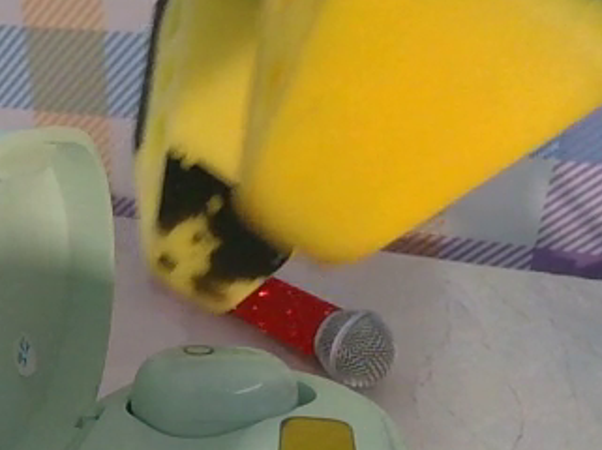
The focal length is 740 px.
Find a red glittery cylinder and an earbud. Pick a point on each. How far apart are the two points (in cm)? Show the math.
Red glittery cylinder: at (280, 308), depth ≈ 52.1 cm
Earbud: at (197, 390), depth ≈ 8.7 cm
Gap in the image plane ≈ 4.7 cm
Depth gap = 52.1 − 8.7 = 43.4 cm
Distance = √(gap in the image plane² + depth gap²) = √(4.7² + 43.4²) = 43.7 cm
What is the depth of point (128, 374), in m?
0.51
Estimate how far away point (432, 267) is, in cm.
64.6
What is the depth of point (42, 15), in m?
0.74
